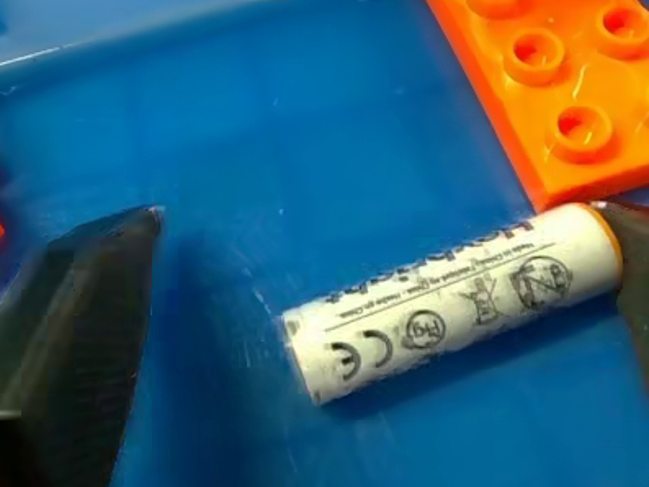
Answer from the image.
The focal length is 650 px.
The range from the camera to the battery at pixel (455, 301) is 9 centimeters.
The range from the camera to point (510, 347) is 10 centimeters.
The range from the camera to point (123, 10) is 12 centimeters.
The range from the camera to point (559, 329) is 10 centimeters.
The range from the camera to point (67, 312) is 7 centimeters.
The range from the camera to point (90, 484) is 7 centimeters.
